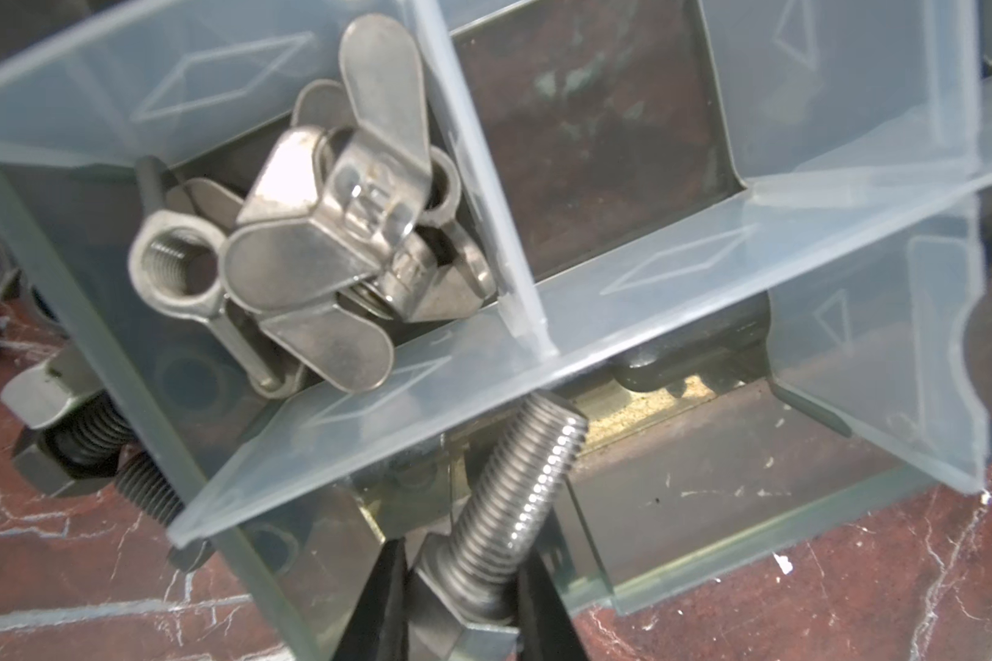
**Question:** Where is the shiny silver threaded screw at <514, 489> left-right relative to the gripper fingers, and how far?
**Answer:** Right: 9 millimeters

